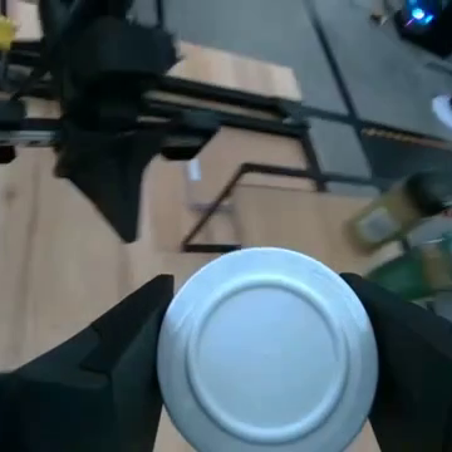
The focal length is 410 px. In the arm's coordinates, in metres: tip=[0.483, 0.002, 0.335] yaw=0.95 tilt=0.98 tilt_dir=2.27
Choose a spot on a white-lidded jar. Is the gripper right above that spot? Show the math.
White-lidded jar: at (265, 345)
Spot straight below the gripper: (258, 293)
Gap right in the image ≈ -0.009 m
Gap up in the image ≈ -0.020 m
Image right, in the arm's axes = (cos(yaw), sin(yaw)) = (cos(0.95), sin(0.95)) = (0.582, 0.813)
Image up, in the arm's axes = (-sin(yaw), cos(yaw)) = (-0.813, 0.582)
Move = gap right × image right + gap up × image up = -0.009 × (0.582, 0.813) + (-0.020) × (-0.813, 0.582) = (0.011, -0.019) m
New position = tip + move = (0.483, 0.002) + (0.011, -0.019) = (0.494, -0.017) m
Length of the move = √(0.011² + (-0.019)²) = 0.022 m
Lined up (within 0.02 m)? 0.022 ≥ 0.02, so no
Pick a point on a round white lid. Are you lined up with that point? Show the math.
Round white lid: at (265, 301)
Spot straight below the gripper: (258, 293)
Gap right in the image ≈ -0.010 m
Gap up in the image ≈ -0.012 m
Image right, in the arm's axes = (cos(yaw), sin(yaw)) = (cos(0.95), sin(0.95)) = (0.582, 0.813)
Image up, in the arm's axes = (-sin(yaw), cos(yaw)) = (-0.813, 0.582)
Move = gap right × image right + gap up × image up = -0.010 × (0.582, 0.813) + (-0.012) × (-0.813, 0.582) = (0.004, -0.015) m
New position = tip + move = (0.483, 0.002) + (0.004, -0.015) = (0.487, -0.013) m
Length of the move = √(0.004² + (-0.015)²) = 0.016 m
Lined up (within 0.02 m)? 0.016 < 0.02, so yes
